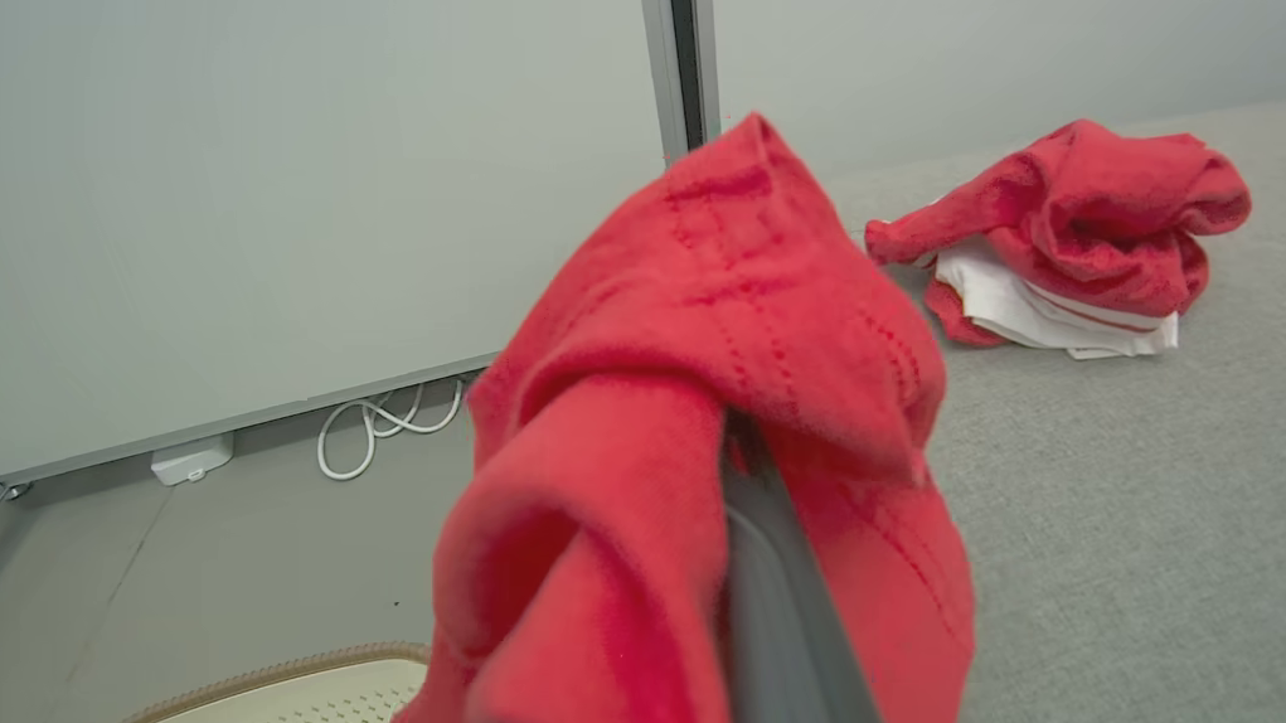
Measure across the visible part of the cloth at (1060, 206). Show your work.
True size ≈ 7.7 cm
Edges: (1043, 291), (1078, 121)
Apparent size = sqrt((1078 - 1043)^2 + (291 - 121)^2) = 174 px
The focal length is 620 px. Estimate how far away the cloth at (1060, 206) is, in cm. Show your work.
Distance from the camera = focal length * true size / apparent size = 620 * 7.7 / 174 = 27.4 cm
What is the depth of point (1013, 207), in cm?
28.7
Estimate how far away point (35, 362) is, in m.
0.68
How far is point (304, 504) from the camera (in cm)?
76.6
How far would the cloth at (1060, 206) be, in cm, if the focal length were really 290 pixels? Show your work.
Distance from the camera = focal length * true size / apparent size = 290 * 7.7 / 174 = 12.8 cm
